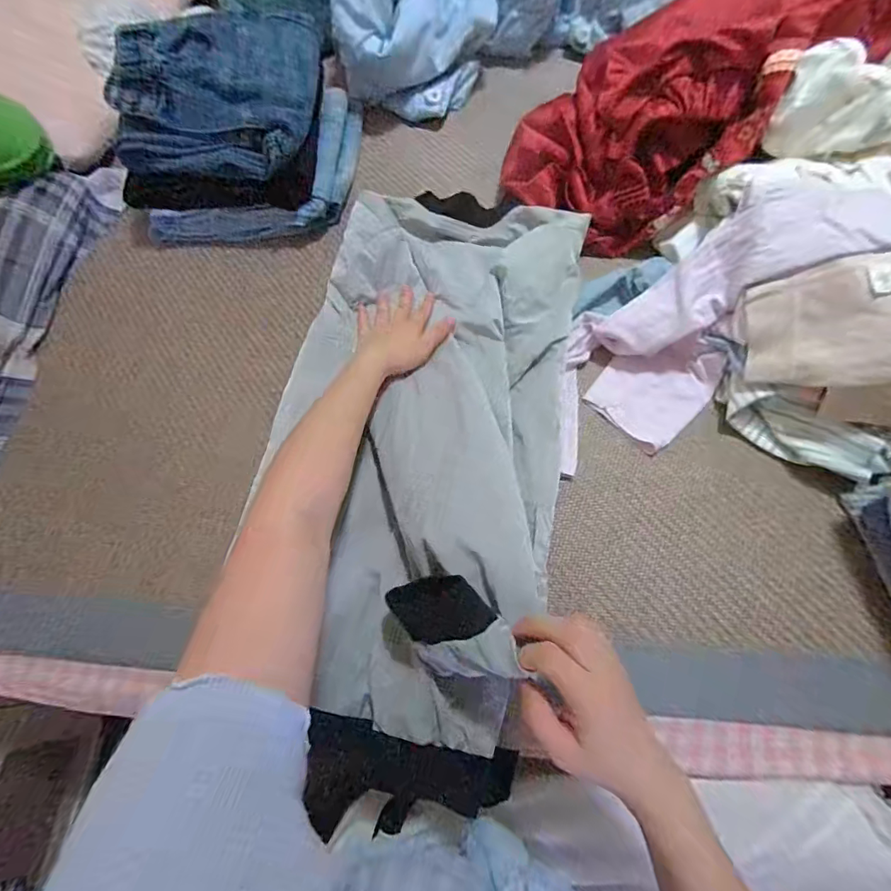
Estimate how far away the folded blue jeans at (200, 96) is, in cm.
63.8
